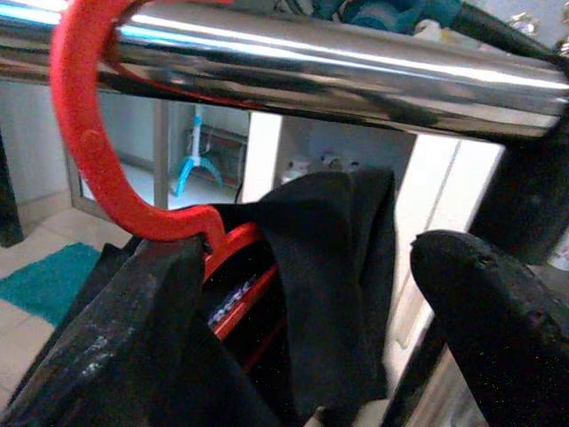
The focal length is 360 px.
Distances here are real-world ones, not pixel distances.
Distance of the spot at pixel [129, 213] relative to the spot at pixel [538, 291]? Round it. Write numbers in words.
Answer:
eight centimetres
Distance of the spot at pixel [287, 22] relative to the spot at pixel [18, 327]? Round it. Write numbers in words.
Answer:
one hundred twenty-two centimetres
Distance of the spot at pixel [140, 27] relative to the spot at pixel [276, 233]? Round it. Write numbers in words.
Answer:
eight centimetres
